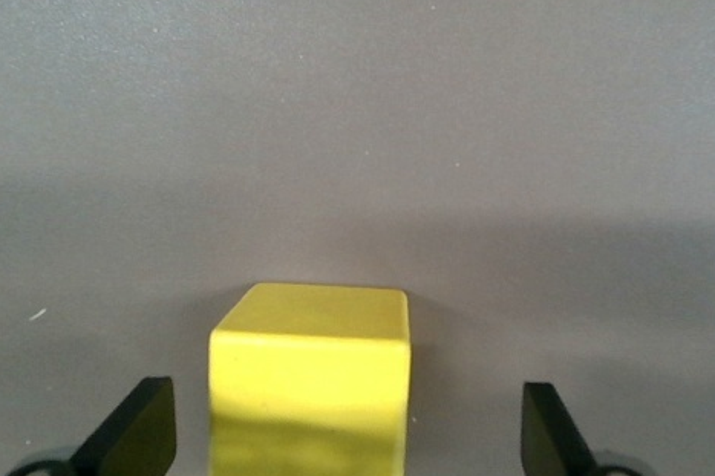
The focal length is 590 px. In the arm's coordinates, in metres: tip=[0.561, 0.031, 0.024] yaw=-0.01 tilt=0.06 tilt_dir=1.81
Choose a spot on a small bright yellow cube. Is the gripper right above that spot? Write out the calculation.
Small bright yellow cube: at (310, 401)
Going straight down, the gripper lands at: (353, 397)
Error right in the image ≈ -0.009 m
Error up in the image ≈ 0.006 m
Image right, in the arm's axes = (cos(yaw), sin(yaw)) = (cos(-0.01), sin(-0.01)) = (1.000, -0.010)
Image up, in the arm's axes = (-sin(yaw), cos(yaw)) = (0.010, 1.000)
Move = error right × image right + error up × image up = -0.009 × (1.000, -0.010) + 0.006 × (0.010, 1.000) = (-0.009, 0.006) m
Goal = tip + move = (0.561, 0.031) + (-0.009, 0.006) = (0.552, 0.037) m
Distance to move = √((-0.009)² + 0.006²) = 0.011 m
Lined up (within 0.02 m)? 0.011 < 0.02, so yes
